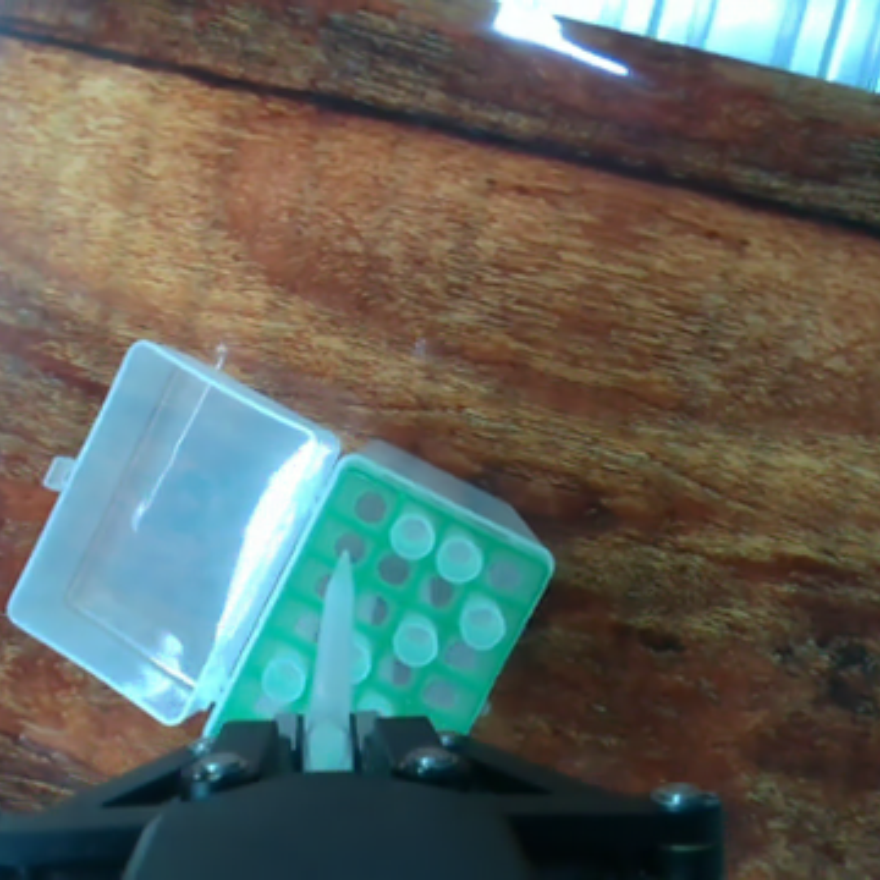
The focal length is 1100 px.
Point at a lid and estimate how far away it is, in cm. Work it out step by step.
Pixel: (194, 485)
Edge pixels: (88, 671), (238, 385)
Size in pixels = sqrt((238 - 88)^2 + (671 - 385)^2) = 323 px
Real size ≈ 12.7 cm
Distance = focal length * real size / size in pixels = 1100 * 12.7 / 323 = 43.3 cm
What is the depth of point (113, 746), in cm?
55.0
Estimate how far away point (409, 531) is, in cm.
39.2
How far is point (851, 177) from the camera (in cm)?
50.5
